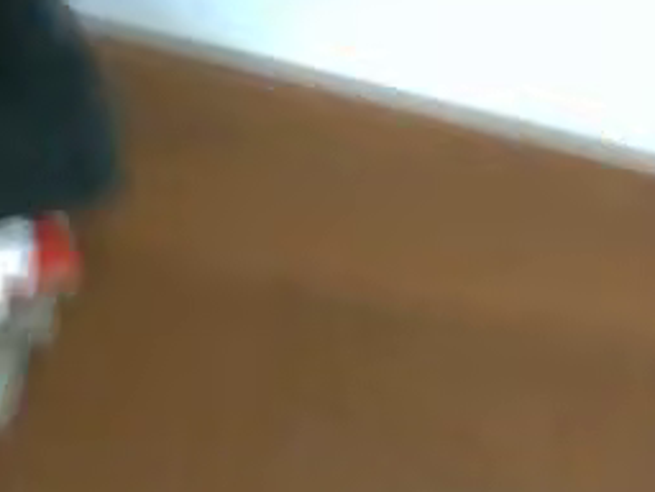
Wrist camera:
From the camera, how far is the surface at (172, 444)? A rough figure will do. Answer in a sentence. The camera is separated from the surface at (172, 444) by 446 mm.
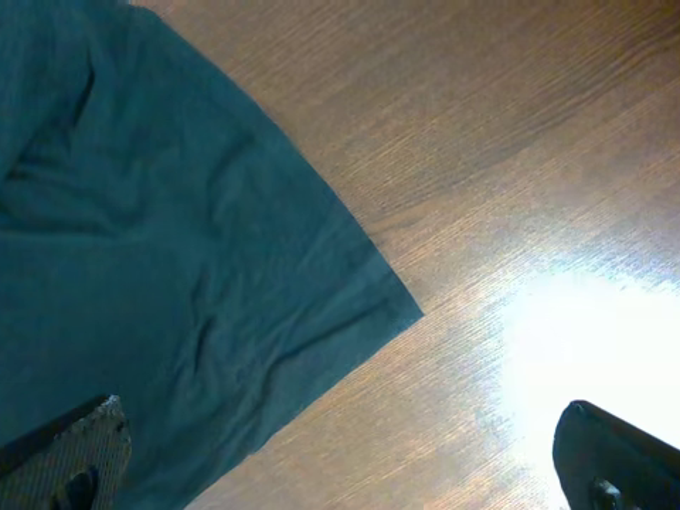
From the camera, how far is the surface at (200, 475)? A rough figure will do. Answer in a sentence. The camera is separated from the surface at (200, 475) by 421 mm.
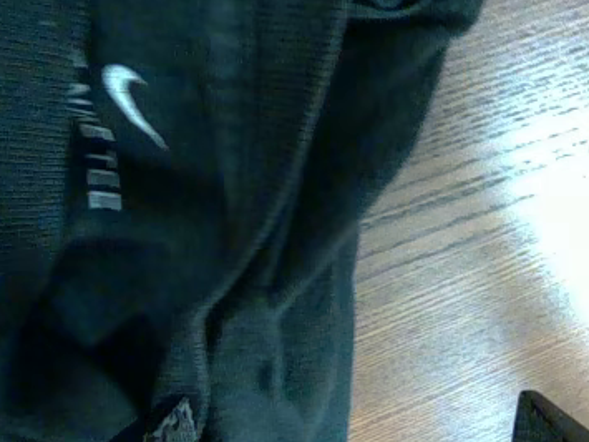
From the camera, how far is the surface at (480, 148)? A rough figure will do. Answer in a sentence. The camera is separated from the surface at (480, 148) by 178 mm.
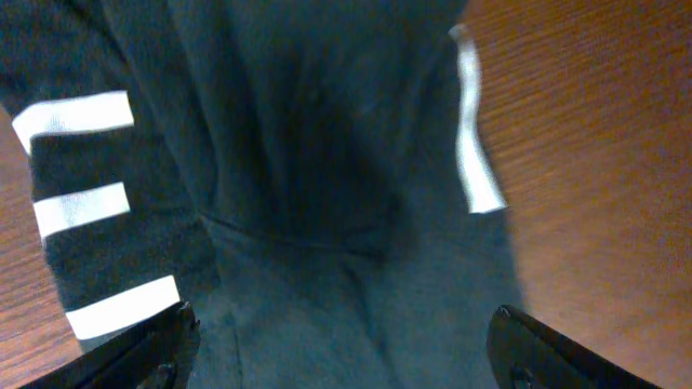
From the camera, how far is the surface at (55, 133)? A rough figure will do. Answer in a sentence. The camera is separated from the surface at (55, 133) by 138 mm.
